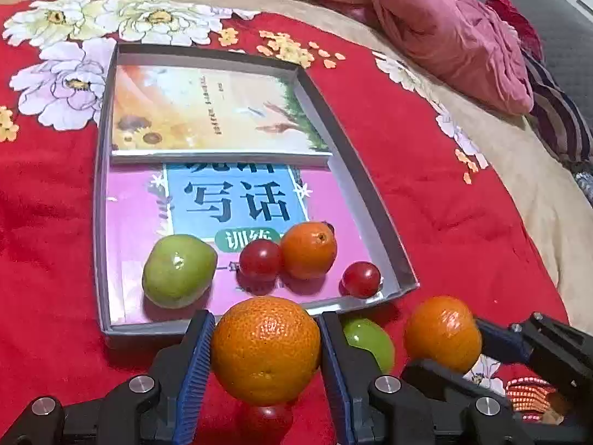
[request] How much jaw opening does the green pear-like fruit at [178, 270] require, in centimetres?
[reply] roughly 4.1 cm
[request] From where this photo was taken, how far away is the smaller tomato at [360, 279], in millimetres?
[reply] 241 mm or so.
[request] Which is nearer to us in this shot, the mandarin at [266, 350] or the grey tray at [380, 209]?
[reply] The mandarin is in front.
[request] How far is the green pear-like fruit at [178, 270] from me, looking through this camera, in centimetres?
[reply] Estimated at 18.2 cm.
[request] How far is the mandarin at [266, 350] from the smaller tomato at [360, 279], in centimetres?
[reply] Around 15.8 cm, point to point.
